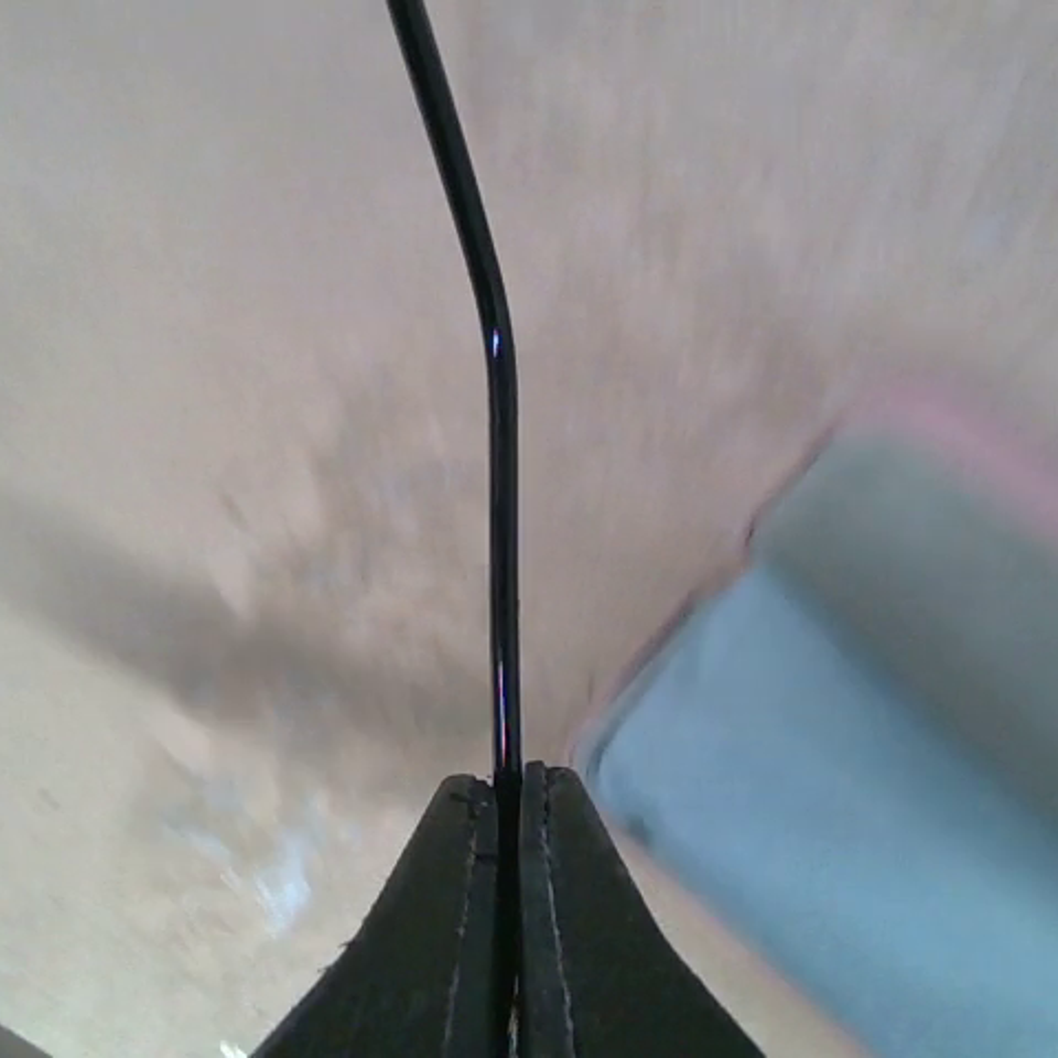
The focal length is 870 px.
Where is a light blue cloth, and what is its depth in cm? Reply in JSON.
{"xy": [774, 772], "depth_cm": 20.6}
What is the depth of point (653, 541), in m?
0.225
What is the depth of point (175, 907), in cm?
20.1
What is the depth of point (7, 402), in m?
0.238
